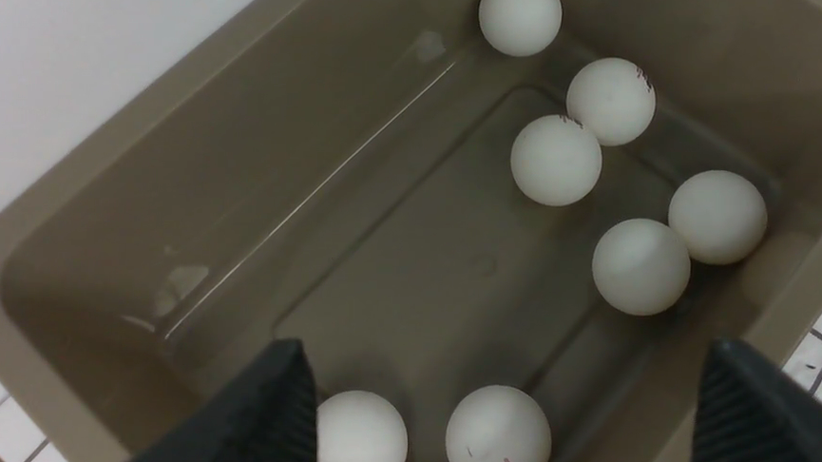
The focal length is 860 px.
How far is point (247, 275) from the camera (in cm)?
38.8
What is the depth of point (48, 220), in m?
0.296
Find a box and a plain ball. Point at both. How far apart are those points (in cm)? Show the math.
Box: pixel (287, 204), depth: about 39.3 cm
Plain ball: pixel (717, 206), depth: about 36.9 cm
Offset across the image: about 19.1 cm
Depth offset = 39.3 - 36.9 = 2.4 cm
Distance = sqrt(offset across the image^2 + depth offset^2) = sqrt(19.1^2 + 2.4^2) = 19.3 cm
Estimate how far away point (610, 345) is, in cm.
37.2
